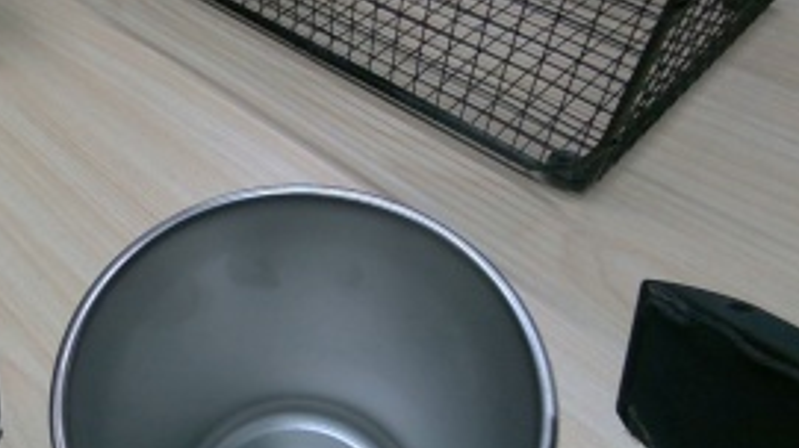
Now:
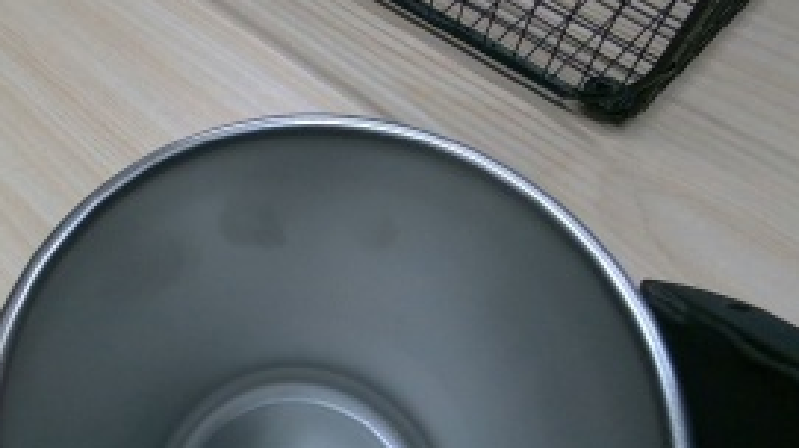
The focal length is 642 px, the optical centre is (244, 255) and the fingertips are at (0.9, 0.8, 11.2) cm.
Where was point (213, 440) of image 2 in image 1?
out of view
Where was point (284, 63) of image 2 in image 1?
[287, 144]
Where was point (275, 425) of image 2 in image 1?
out of view
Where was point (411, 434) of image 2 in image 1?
out of view
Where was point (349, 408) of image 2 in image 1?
[340, 433]
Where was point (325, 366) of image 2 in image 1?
[318, 397]
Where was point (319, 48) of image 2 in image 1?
[318, 131]
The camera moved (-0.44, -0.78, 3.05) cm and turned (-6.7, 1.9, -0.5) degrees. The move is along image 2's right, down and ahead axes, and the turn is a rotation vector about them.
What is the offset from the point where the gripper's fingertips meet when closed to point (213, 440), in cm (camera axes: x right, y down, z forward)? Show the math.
Same point in image 1: out of view, so can't triangulate
Estimated depth ≈ 10.6 cm
Right of the camera = (x - centre x) × depth / focal length = (213 - 244) × 10.6 / 642 = -0.5 cm
Down from the camera = (y - centre y) × depth / focal length = (440 - 255) × 10.6 / 642 = 3.1 cm
From the fingertips = (right, down, depth) - fingertips = (-0.5, 3.1, 10.6) - (0.9, 0.8, 11.2) = (-1.4, 2.3, -0.6) cm
Is that point where the fingertips would close? no
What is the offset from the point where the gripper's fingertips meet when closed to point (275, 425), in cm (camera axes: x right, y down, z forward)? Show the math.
Same point in image 1: out of view, so can't triangulate
Estimated depth ≈ 10.7 cm
Right of the camera = (x - centre x) × depth / focal length = (275 - 244) × 10.7 / 642 = 0.5 cm
Down from the camera = (y - centre y) × depth / focal length = (425 - 255) × 10.7 / 642 = 2.8 cm
From the fingertips = (right, down, depth) - fingertips = (0.5, 2.8, 10.7) - (0.9, 0.8, 11.2) = (-0.4, 2.0, -0.5) cm
Is that point where the fingertips would close? maybe
